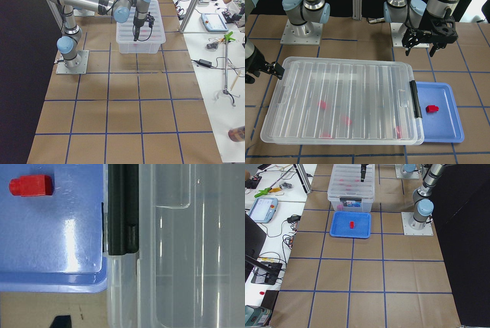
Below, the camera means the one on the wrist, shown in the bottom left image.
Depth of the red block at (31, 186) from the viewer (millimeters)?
Maybe 456 millimeters.
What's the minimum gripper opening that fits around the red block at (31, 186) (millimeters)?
33 millimeters
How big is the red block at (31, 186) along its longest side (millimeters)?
close to 63 millimeters
